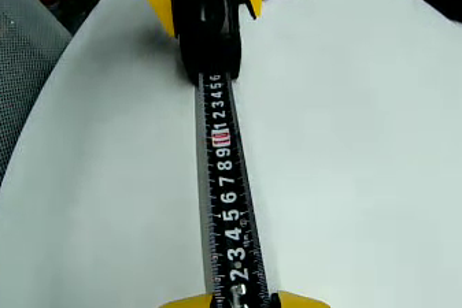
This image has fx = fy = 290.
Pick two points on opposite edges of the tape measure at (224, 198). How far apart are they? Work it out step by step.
Actual size: about 2.5 cm
Edges: (202, 202), (250, 194)
Size in pixels = sqrt((250 - 202)^2 + (202 - 194)^2) = 49 px
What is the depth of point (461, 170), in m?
0.162
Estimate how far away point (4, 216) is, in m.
0.150
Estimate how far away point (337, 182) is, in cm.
16.2
